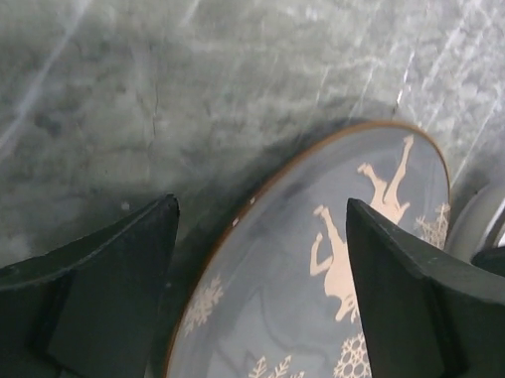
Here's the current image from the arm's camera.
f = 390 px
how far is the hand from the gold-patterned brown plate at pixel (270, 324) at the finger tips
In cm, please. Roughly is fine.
Roughly 9 cm

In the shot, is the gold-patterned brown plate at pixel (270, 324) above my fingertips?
No

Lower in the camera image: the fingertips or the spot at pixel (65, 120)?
The fingertips

